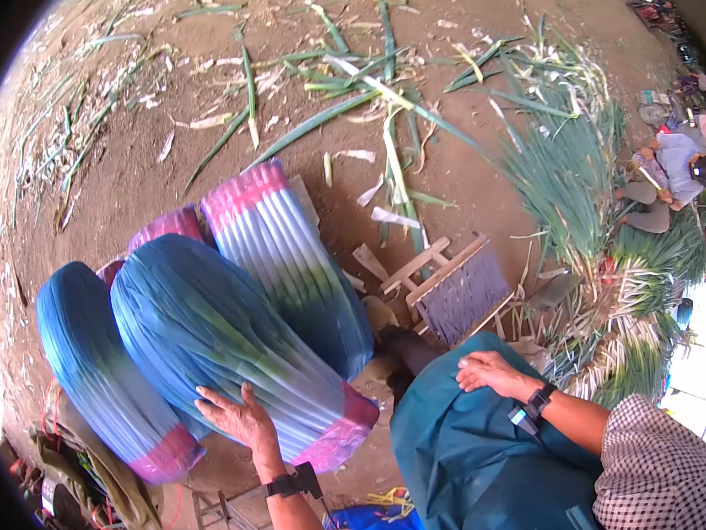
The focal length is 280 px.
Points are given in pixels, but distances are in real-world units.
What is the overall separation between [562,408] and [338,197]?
34.29 inches

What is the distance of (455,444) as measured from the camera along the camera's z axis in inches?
16.47

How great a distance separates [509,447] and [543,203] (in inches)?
42.57

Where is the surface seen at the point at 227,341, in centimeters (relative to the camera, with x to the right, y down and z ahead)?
(-21.9, 12.8, 43.7)

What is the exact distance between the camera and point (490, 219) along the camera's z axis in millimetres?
1080

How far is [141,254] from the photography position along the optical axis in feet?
1.324

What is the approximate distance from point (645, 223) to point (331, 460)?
84.95 inches

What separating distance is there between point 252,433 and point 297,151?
83.6cm

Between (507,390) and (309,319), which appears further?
(309,319)

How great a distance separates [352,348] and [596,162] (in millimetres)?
1470

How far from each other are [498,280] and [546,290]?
1.814 ft

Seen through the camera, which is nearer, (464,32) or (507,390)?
(507,390)

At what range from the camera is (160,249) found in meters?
0.432

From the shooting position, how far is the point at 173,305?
1.318 ft

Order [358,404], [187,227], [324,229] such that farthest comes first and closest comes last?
[324,229] > [187,227] > [358,404]

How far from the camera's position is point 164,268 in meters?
0.419

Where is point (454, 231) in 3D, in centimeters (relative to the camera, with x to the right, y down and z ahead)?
(38.7, -12.9, 102.7)

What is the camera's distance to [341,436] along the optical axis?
57.6 cm

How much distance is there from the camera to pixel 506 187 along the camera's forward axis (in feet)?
3.512

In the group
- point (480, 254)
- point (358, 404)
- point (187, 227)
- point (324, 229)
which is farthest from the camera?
point (324, 229)

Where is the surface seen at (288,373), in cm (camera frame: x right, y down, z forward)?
(-13.2, 20.9, 51.5)

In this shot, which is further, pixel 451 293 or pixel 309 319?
pixel 451 293

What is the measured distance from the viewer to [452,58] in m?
0.986
